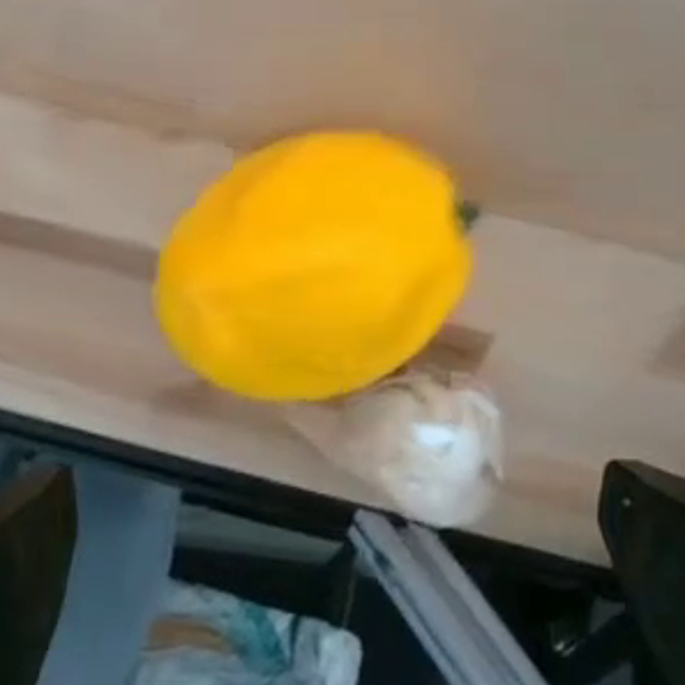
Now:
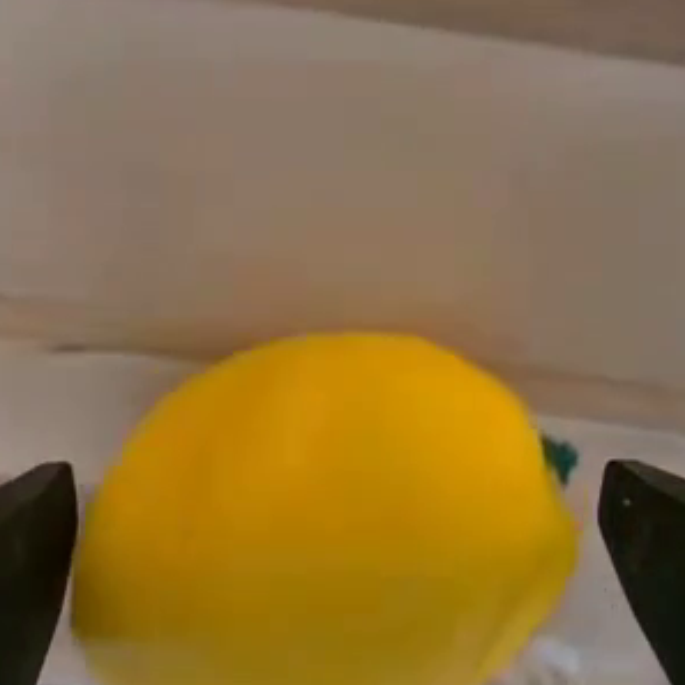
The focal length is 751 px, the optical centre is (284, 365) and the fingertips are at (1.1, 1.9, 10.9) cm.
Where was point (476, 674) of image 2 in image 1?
[392, 347]
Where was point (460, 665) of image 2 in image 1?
[379, 334]
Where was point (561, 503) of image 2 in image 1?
[462, 239]
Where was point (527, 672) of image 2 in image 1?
[451, 401]
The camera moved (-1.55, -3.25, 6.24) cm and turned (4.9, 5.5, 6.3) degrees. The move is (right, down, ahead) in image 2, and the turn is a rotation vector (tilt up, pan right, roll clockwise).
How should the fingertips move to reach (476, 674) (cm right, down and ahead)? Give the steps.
Same point in image 1: (392, 347)
Lens distortion: small
Corrected for the turn = (392, 347) rotated by (-4.9, -5.5, -6.3) degrees = (320, 403)
Disparity in y = 403 - 674 = -271 px
Pixels from centre = 403 - 365 = 38 px
Depth = (focal length * move down - pixels from centre * move ahead) / disparity = (751 * (-3.25) - 38 * 6.24) / (-271) = (-2440.75 - 237.12) / (-271) = -2677.87 / (-271) = 9.9 cm
Right of the camera = (x - centre x) * depth / focal length = (476 - 284) * 9.9 / 751 = 2.5 cm
Down from the camera = (y - centre y) * depth / focal length = (674 - 365) * 9.9 / 751 = 4.1 cm
Offset = (right, down, depth) - fingertips = (2.5, 4.1, 9.9) - (1.1, 1.9, 10.9) = (1.4, 2.2, -1.0) cm
If I closed now, would that point be between the fingertips? maybe
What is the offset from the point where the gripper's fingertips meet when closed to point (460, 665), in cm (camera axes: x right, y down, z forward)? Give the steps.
Same point in image 1: (379, 334)
Lens distortion: small
Corrected for the turn = (379, 334) rotated by (-4.9, -5.5, -6.3) degrees = (306, 392)
Disparity in y = 392 - 665 = -273 px
Pixels from centre = 392 - 365 = 27 px
Depth = (focal length * move down - pixels from centre * move ahead) / disparity = (751 * (-3.25) - 27 * 6.24) / (-273) = (-2440.75 - 168.48) / (-273) = -2609.23 / (-273) = 9.6 cm
Right of the camera = (x - centre x) * depth / focal length = (460 - 284) * 9.6 / 751 = 2.2 cm
Down from the camera = (y - centre y) * depth / focal length = (665 - 365) * 9.6 / 751 = 3.8 cm
Offset = (right, down, depth) - fingertips = (2.2, 3.8, 9.6) - (1.1, 1.9, 10.9) = (1.1, 1.9, -1.3) cm
If I closed now, would that point be between the fingertips? maybe
